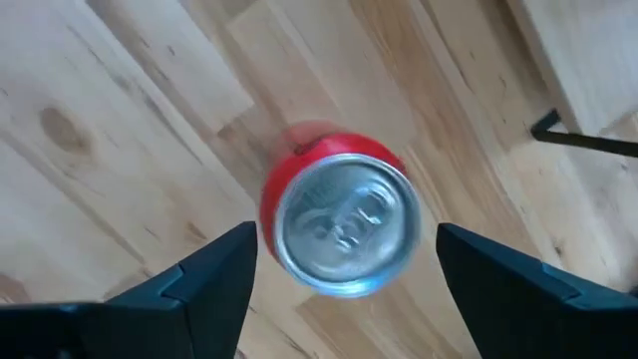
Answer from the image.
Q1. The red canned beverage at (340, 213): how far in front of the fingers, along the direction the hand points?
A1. 25 mm

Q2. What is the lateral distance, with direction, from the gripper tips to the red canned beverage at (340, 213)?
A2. Left 4 mm

